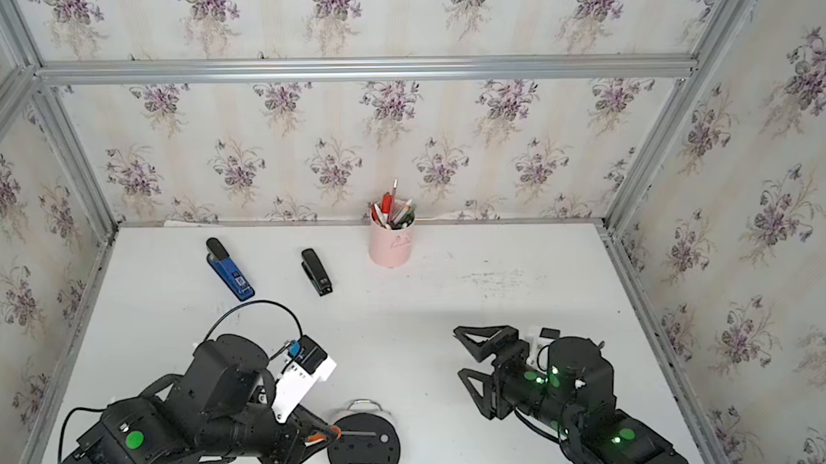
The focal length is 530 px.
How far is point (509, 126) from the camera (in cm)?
109.9
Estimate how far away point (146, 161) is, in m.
1.140
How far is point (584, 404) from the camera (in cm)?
59.4
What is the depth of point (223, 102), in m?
1.045
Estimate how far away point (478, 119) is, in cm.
108.3
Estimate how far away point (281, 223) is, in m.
1.263
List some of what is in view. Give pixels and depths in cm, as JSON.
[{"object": "pink pen cup", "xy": [391, 237], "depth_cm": 108.5}, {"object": "blue black stapler", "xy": [234, 278], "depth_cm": 108.2}, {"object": "red pen in cup", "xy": [387, 198], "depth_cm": 109.1}]
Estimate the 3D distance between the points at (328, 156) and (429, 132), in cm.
21.9
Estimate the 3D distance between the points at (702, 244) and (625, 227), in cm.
25.0
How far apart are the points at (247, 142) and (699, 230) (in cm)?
90.5
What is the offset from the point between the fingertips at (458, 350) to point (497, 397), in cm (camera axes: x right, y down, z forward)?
3.5, 5.0, -8.1
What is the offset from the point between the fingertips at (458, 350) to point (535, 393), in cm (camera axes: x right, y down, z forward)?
7.1, 3.6, -12.3
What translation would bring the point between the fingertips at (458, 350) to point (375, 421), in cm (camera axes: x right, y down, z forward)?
-11.7, 13.2, 9.7
